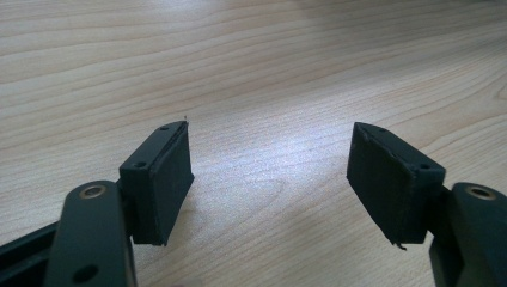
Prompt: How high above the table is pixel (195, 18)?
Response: 0.0 centimeters

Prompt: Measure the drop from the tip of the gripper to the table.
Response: 2.7 centimeters

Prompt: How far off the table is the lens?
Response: 11.7 centimeters

